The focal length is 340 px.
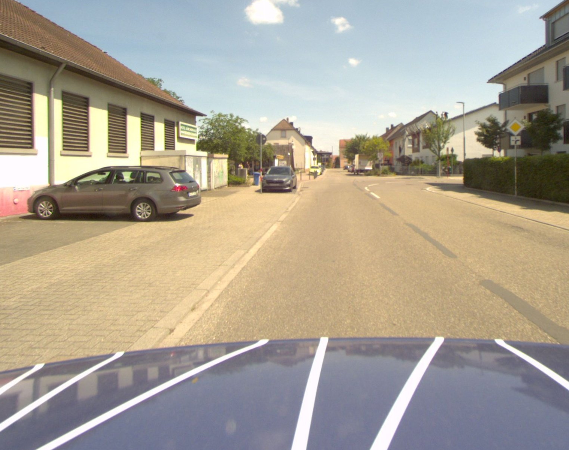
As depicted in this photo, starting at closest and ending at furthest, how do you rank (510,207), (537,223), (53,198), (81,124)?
(537,223) < (53,198) < (510,207) < (81,124)

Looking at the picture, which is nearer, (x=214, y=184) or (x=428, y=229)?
(x=428, y=229)

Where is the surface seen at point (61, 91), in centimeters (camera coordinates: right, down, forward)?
(-749, -460, 1202)

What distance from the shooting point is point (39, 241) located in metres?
8.18

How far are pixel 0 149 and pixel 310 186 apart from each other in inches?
704

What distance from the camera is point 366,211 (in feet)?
36.8

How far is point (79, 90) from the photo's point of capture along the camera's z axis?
41.9ft

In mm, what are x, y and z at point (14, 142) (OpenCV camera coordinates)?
(-7854, -2521, 10811)

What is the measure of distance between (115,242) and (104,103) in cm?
889

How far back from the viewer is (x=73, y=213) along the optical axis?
32.2 feet

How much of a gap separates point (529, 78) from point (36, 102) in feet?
88.4

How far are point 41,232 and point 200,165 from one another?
9979 mm

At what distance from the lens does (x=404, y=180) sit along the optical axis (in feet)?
94.0

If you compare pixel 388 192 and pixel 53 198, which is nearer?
pixel 53 198

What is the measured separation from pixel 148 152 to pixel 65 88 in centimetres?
581

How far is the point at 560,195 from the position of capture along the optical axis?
11705mm

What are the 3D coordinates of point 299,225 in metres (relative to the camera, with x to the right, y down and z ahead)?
(0.48, -0.05, 9.81)

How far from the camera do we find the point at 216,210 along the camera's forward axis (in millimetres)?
12983

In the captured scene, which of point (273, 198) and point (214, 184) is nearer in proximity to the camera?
point (273, 198)

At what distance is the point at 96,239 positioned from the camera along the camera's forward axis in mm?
8319

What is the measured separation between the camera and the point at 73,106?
1286 cm

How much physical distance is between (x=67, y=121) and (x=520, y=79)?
88.1 ft

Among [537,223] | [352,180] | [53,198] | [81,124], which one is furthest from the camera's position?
[352,180]
